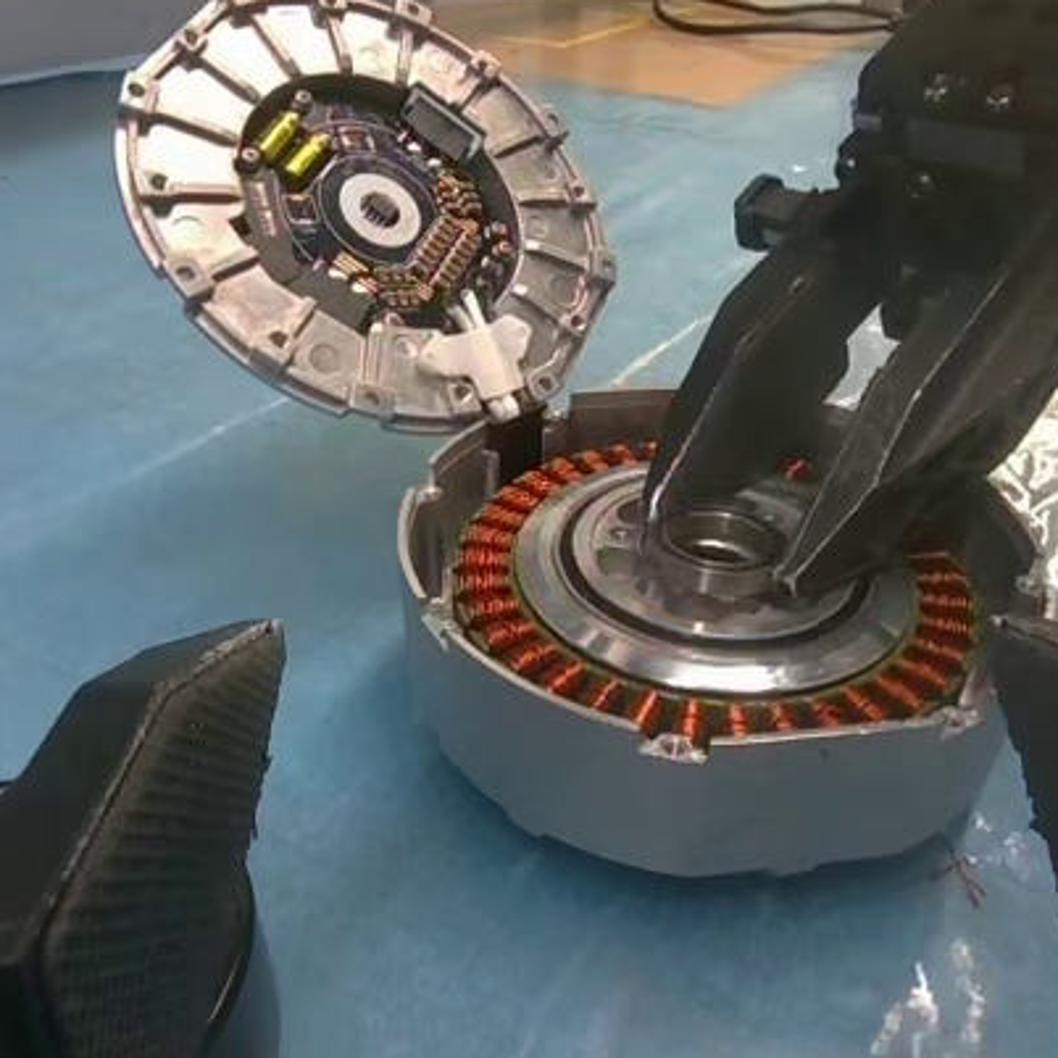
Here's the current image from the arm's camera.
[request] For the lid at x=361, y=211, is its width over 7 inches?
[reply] No
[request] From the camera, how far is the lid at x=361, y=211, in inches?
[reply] Roughly 7 inches from the viewpoint.
